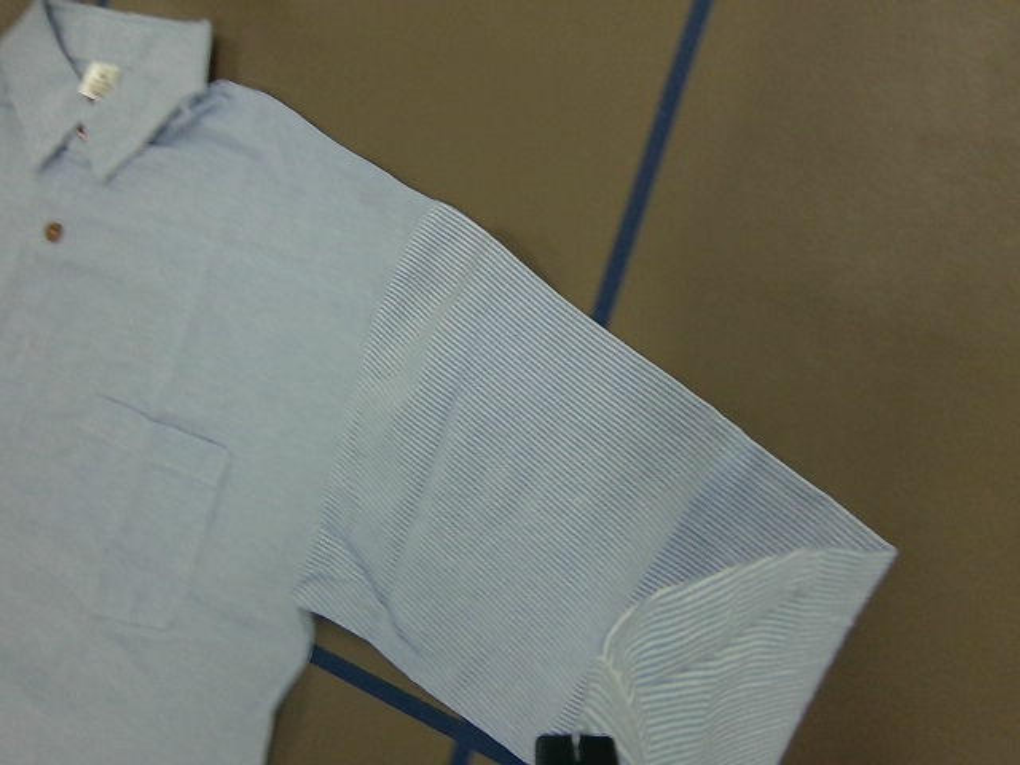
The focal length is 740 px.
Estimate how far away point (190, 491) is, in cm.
41.7
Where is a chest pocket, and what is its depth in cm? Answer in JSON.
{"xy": [153, 474], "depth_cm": 42.6}
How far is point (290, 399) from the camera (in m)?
0.404
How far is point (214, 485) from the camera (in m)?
0.412
